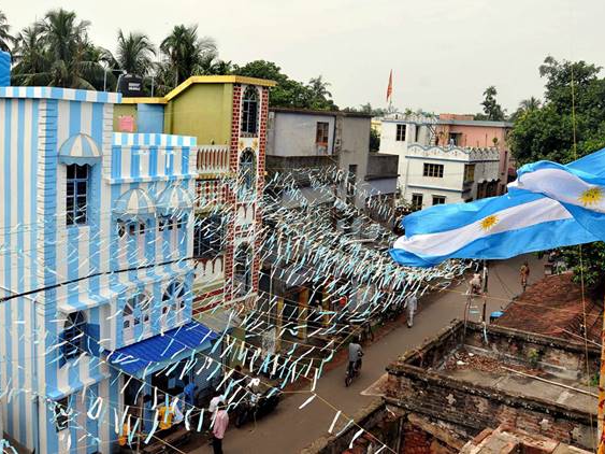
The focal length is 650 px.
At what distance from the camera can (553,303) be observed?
2120 centimetres

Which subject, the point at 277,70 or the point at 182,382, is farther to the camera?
the point at 277,70

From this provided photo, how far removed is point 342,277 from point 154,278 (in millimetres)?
9470

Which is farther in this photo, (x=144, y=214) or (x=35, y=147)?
(x=144, y=214)

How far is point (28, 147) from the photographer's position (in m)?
12.1

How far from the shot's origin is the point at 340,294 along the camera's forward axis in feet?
77.1

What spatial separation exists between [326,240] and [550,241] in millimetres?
13894

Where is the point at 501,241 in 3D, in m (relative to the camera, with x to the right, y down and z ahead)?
(2.15, 0.16, 7.08)

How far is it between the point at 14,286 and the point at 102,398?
3.17 metres

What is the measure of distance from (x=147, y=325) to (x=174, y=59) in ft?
62.0

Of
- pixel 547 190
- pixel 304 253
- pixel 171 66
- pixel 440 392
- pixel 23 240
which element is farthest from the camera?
pixel 171 66

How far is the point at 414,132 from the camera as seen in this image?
40235mm

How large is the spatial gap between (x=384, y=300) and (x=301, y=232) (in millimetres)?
7450

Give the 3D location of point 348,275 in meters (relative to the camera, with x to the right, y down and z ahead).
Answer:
(1.57, 1.67, 22.13)

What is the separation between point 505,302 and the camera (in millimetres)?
29241

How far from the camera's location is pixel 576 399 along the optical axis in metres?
11.1

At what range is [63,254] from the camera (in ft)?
41.3

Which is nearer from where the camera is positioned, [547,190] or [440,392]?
[547,190]

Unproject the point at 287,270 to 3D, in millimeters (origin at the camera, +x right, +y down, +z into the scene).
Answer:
(-474, 1362, 20261)

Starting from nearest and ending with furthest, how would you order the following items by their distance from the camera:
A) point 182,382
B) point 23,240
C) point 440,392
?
point 440,392 < point 23,240 < point 182,382

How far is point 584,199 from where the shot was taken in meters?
6.18

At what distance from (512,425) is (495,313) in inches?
639

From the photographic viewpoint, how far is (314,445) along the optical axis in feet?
26.4
